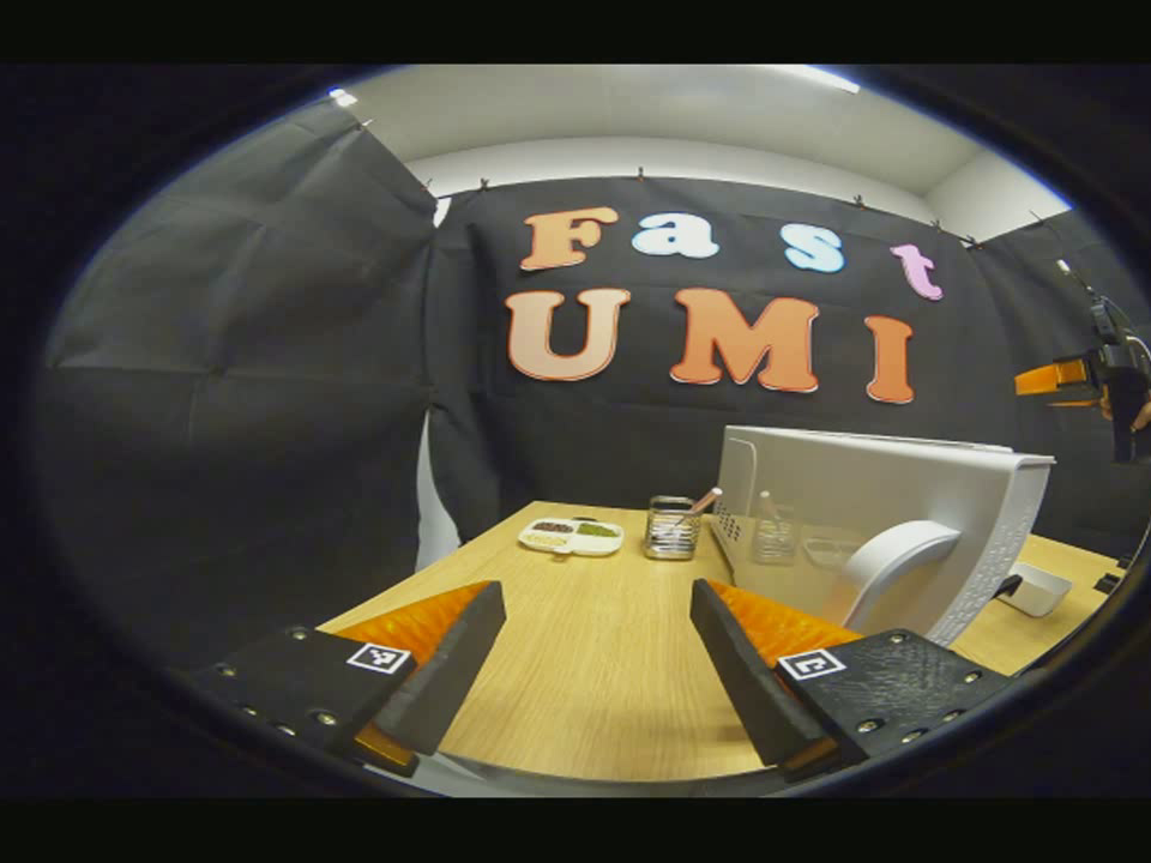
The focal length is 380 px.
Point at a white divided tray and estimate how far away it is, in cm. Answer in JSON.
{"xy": [558, 535], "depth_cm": 62.5}
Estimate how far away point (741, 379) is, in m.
0.862
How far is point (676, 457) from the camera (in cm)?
91.6
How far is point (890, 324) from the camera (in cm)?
76.0
